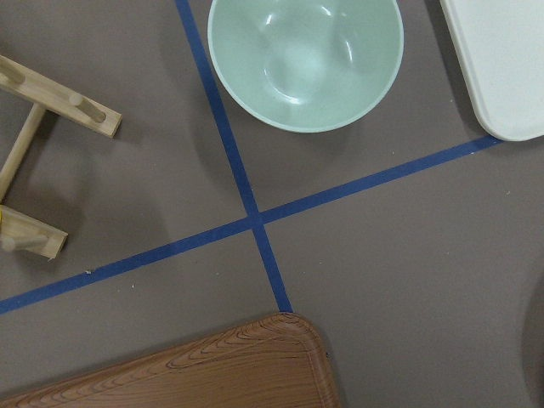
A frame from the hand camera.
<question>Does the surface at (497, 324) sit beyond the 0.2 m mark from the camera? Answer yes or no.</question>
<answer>yes</answer>
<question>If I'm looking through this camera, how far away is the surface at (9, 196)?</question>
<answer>0.309 m</answer>
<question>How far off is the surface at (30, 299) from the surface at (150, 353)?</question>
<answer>0.103 m</answer>
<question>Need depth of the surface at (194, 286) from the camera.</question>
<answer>0.316 m</answer>
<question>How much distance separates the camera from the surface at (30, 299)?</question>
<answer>0.308 m</answer>
